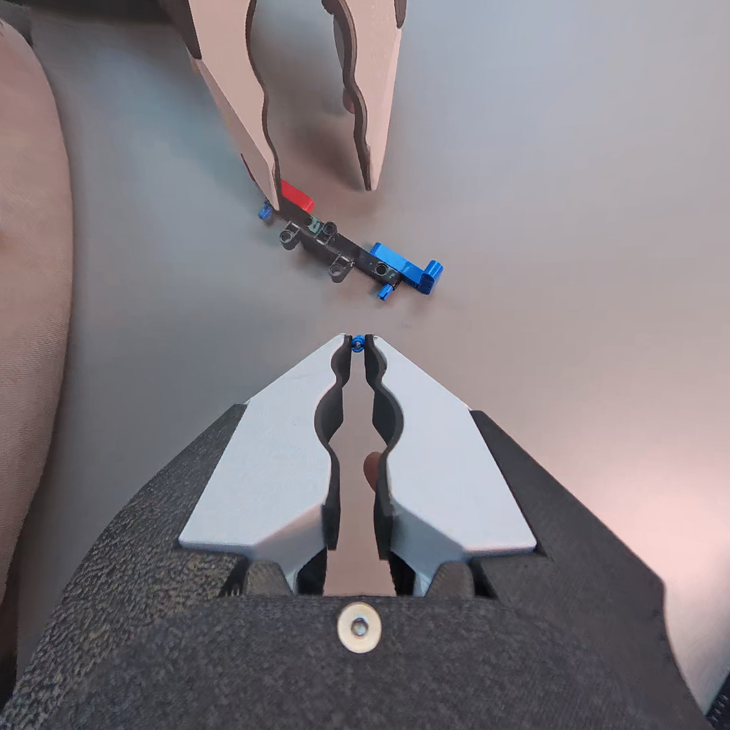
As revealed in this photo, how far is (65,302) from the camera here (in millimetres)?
194

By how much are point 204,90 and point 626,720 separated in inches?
11.84

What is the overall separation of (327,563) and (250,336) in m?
0.121

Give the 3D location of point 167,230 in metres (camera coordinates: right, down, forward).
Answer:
(-0.112, -0.075, 0.207)

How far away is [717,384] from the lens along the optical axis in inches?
7.27

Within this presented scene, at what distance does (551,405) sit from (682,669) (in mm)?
129

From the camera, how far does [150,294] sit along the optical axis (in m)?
0.201

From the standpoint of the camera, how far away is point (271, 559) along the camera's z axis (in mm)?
64

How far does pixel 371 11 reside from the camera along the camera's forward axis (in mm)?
149

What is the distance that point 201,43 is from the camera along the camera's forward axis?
14.2 centimetres

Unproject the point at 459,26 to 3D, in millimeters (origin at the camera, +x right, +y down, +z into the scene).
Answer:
(56, -202, 224)

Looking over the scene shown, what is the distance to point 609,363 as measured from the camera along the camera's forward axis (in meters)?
0.188

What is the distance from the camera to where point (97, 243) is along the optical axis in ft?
0.680

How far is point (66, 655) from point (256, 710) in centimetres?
2.9

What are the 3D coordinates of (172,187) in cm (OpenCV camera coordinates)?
(-11.1, -10.2, 21.2)

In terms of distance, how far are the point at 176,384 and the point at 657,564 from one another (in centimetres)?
25.2

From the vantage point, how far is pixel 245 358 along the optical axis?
194 millimetres
